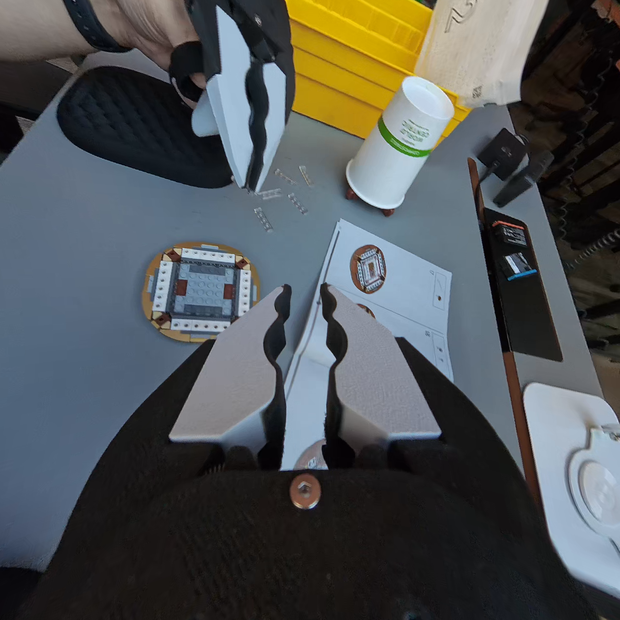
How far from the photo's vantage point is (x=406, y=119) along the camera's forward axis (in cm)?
26.4

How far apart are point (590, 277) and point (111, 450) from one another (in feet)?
8.74

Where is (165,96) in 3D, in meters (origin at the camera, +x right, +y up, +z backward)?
(-0.167, 0.247, -0.301)

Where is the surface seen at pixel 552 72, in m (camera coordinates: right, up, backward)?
(2.498, 2.448, -2.678)

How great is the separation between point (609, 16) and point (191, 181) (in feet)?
8.46

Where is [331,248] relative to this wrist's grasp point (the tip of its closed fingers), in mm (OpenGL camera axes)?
(29, 62, -168)

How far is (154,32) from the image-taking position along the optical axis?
20.6 cm

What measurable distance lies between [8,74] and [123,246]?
301 mm

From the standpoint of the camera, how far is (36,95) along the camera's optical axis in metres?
0.32

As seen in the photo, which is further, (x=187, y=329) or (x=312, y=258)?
(x=312, y=258)

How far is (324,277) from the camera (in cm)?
30.2

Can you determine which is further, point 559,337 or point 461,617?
point 559,337

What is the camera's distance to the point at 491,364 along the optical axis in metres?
0.33

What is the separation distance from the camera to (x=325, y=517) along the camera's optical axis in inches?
1.84

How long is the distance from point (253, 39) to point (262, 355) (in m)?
0.24

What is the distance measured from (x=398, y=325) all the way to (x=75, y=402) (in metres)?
0.31

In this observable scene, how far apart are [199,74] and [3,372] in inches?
10.20

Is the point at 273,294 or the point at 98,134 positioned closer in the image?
the point at 273,294

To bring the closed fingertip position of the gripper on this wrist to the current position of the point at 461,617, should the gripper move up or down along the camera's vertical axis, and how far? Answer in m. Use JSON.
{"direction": "down", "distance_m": 0.057}

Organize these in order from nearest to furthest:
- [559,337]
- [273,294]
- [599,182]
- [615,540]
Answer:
[273,294] → [615,540] → [559,337] → [599,182]

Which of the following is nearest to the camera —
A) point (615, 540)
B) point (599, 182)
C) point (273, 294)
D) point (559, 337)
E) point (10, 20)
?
point (273, 294)

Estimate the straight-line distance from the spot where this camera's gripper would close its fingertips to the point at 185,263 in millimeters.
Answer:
151

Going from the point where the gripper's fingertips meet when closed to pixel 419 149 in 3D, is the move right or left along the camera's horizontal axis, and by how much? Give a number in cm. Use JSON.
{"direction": "right", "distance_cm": 12.1}

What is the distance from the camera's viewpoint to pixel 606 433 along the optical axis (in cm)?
33.3

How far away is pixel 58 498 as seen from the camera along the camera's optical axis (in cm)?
17.8

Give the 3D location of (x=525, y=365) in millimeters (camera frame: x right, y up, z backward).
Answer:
(291, -74, -351)

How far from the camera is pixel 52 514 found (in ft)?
0.57
